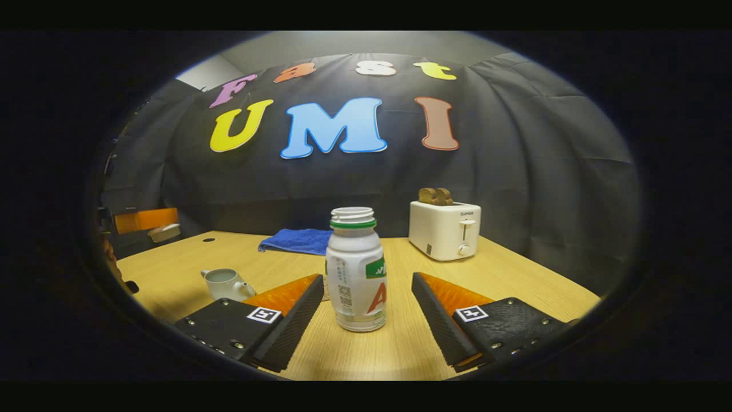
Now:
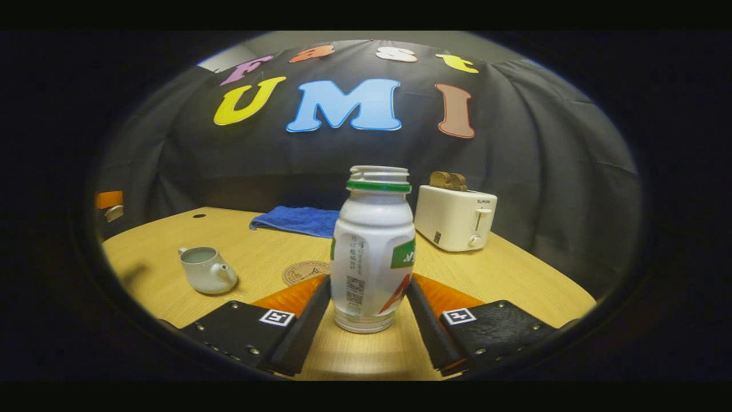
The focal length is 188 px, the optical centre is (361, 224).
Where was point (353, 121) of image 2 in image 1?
[342, 145]
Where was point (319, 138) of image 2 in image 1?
[313, 163]
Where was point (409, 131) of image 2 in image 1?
[395, 149]
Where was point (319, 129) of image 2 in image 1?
[312, 155]
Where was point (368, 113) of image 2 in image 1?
[355, 135]
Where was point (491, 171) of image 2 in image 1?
[479, 180]
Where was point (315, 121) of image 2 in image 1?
[307, 147]
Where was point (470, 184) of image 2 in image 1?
[458, 196]
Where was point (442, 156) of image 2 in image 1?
[429, 170]
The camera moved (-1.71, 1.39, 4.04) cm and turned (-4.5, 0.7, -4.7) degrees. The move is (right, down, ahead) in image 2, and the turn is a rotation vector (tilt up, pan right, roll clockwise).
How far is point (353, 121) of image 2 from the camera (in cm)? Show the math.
Match in image 1: (342, 145)
Lens distortion: too large to triangulate
Estimated depth ≈ 47.5 cm
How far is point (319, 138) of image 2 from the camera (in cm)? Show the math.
Match in image 1: (313, 163)
Lens distortion: too large to triangulate
Estimated depth ≈ 49.2 cm
